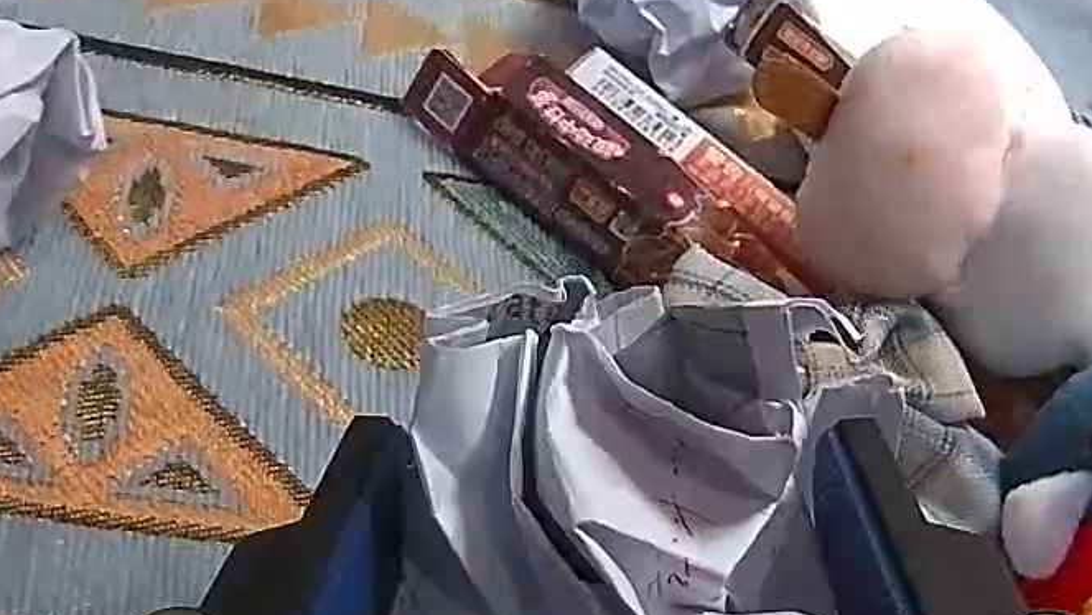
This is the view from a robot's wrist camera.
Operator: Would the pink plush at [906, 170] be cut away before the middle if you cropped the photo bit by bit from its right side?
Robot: yes
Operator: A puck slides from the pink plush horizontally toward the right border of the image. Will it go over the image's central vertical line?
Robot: no
